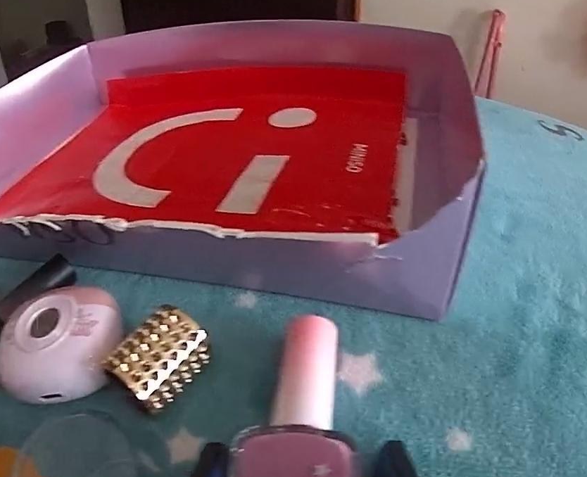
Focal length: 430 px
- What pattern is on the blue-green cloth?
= It has pale star shapes scattered over it.
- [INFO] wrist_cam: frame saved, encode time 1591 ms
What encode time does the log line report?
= The log line reports an encode time of 1591 ms.
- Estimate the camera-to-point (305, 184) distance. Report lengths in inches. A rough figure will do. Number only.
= 9
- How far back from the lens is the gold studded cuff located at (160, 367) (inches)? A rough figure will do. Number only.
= 5
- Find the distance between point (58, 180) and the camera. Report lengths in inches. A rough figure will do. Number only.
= 10
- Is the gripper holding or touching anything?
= It seems to be at the bottle with the pink and white cap at the bottom edge, but it isn't clear whether it has a grip on it.
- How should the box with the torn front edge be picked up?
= Gently, by an intact side
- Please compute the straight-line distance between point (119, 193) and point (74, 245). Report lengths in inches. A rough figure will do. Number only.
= 3
